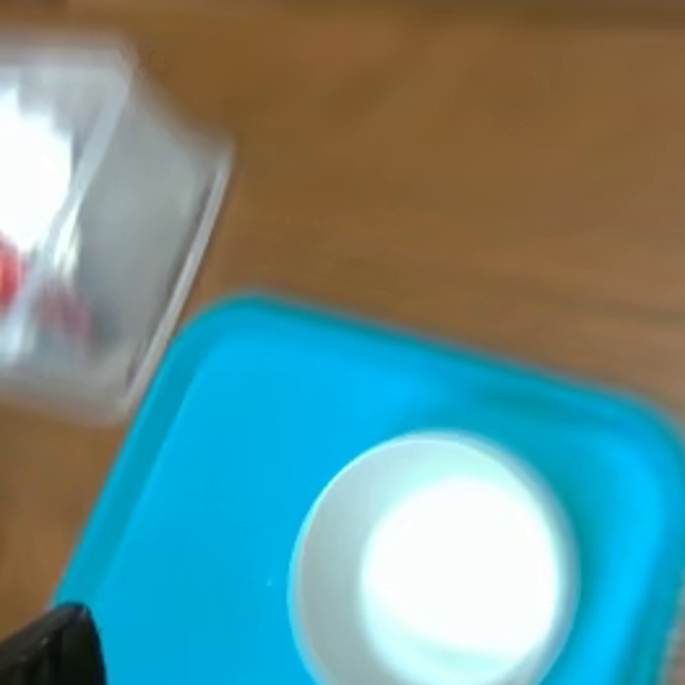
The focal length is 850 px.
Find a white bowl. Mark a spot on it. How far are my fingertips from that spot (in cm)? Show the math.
Where the fingertips would meet: pixel (407, 653), depth ≈ 9.5 cm
White bowl: pixel (431, 566), depth ≈ 38.3 cm
Forward = object depth - fingertip depth = 38.3 - 9.5 = 28.8 cm
Right of the fingertips ≈ 1.0 cm
Down from the fingertips ≈ 6.7 cm
Straight-line distance = √(forward² + right² + down²) = √(28.8² + 1.0² + 6.7²) = 29.6 cm
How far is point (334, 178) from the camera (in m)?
0.502
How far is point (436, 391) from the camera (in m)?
0.419
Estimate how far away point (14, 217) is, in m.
0.549
